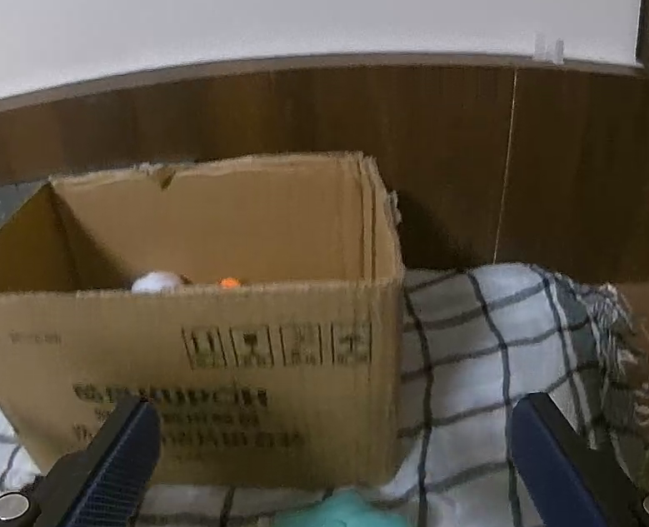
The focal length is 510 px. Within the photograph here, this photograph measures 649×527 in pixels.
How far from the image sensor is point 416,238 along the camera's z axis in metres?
0.422

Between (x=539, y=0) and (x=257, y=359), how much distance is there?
1.149ft

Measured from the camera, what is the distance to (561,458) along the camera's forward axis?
0.271 feet

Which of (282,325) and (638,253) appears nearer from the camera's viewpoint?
(282,325)

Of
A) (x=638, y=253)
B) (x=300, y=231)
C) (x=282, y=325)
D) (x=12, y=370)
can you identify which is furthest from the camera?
(x=638, y=253)

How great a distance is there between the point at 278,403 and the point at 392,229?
9.8 cm

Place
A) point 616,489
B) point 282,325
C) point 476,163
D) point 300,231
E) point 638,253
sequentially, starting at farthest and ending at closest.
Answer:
point 638,253 > point 476,163 > point 300,231 > point 282,325 > point 616,489

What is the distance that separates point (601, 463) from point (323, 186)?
0.274 m

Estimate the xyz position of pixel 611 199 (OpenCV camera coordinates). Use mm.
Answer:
(253, -57, 400)

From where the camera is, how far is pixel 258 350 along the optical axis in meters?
0.218

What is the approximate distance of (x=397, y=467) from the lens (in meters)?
0.288

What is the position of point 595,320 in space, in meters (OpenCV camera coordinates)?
(0.215, 0.045, 0.367)

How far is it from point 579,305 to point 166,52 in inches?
15.37

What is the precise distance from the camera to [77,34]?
0.358 m

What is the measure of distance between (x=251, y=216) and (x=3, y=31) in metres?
0.285

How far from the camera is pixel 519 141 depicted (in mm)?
373

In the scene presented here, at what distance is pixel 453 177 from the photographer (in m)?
0.391

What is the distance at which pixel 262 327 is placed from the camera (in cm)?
21.1

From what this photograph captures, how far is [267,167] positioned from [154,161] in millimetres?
110

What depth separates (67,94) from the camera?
0.354 metres

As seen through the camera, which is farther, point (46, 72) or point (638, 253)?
point (638, 253)

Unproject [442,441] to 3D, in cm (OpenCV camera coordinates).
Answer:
(7.3, 11.1, 30.1)

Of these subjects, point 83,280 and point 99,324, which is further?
point 83,280
